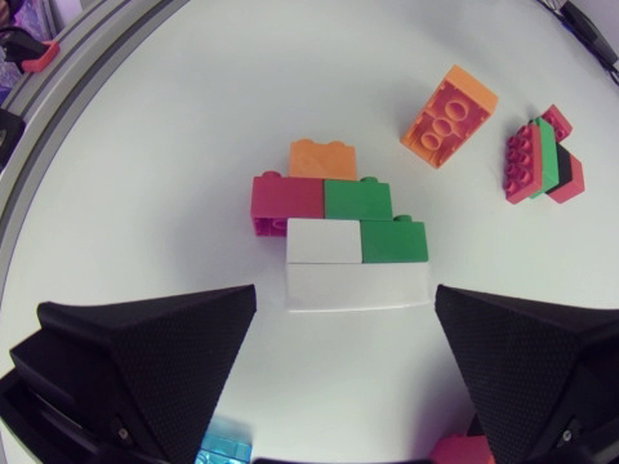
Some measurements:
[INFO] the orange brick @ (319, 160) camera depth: 5 inches
